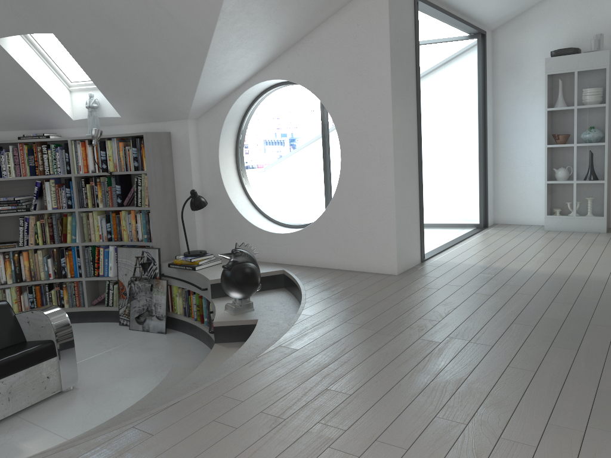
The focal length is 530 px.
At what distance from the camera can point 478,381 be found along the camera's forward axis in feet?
8.01

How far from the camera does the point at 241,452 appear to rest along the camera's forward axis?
6.45ft

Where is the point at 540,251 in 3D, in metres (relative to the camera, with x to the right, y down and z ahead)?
(2.27, 0.38, 5.11)

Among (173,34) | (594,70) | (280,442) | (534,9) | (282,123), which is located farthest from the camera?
(282,123)

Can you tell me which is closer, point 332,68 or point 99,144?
point 332,68

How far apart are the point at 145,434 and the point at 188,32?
304cm

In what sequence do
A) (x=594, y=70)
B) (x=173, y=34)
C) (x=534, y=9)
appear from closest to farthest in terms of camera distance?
(x=173, y=34) < (x=534, y=9) < (x=594, y=70)

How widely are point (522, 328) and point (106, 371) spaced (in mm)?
3373

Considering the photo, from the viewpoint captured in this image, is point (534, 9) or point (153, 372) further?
point (534, 9)

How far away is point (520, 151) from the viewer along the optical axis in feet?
21.9

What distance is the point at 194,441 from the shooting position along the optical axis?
2.06 meters

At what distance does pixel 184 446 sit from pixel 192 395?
0.43m

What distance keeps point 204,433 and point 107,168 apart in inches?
166

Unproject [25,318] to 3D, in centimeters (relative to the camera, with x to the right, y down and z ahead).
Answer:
(-223, 84, 421)

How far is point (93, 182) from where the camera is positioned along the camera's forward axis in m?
5.76

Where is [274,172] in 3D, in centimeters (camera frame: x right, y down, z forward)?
(-148, -198, 2541)

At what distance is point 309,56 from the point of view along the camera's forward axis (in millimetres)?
4712

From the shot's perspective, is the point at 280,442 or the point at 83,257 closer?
the point at 280,442

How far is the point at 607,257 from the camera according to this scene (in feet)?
15.6

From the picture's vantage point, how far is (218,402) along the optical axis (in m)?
2.37

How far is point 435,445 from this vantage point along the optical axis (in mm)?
1945

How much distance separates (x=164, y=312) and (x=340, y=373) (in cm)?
323

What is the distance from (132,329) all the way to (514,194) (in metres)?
4.87
